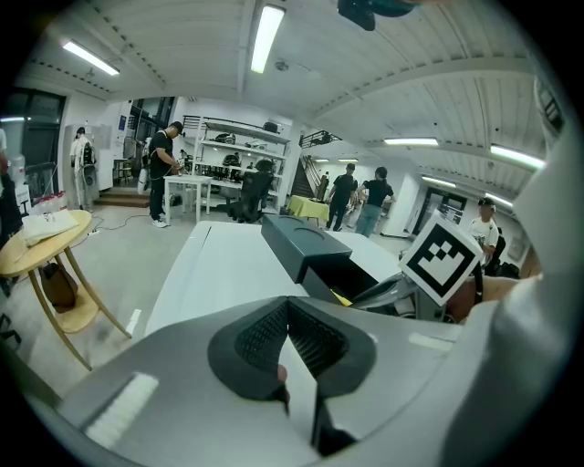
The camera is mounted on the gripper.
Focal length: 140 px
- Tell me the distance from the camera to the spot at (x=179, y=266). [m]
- 0.23 metres
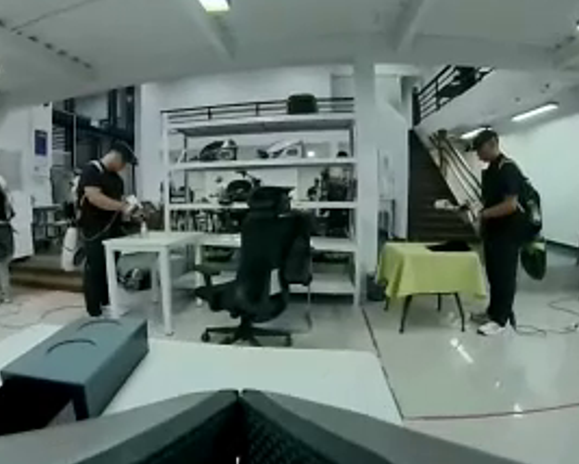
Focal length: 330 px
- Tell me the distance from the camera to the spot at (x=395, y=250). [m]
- 2.70 metres
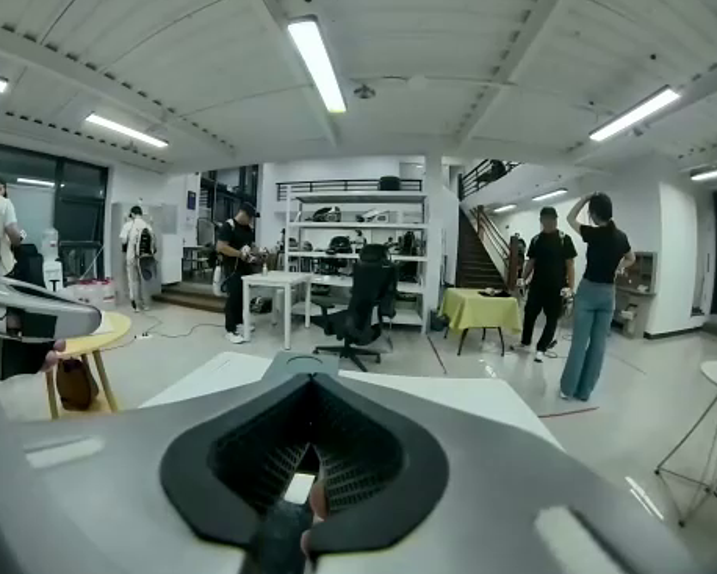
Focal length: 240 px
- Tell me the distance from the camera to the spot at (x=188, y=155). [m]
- 3.42 metres
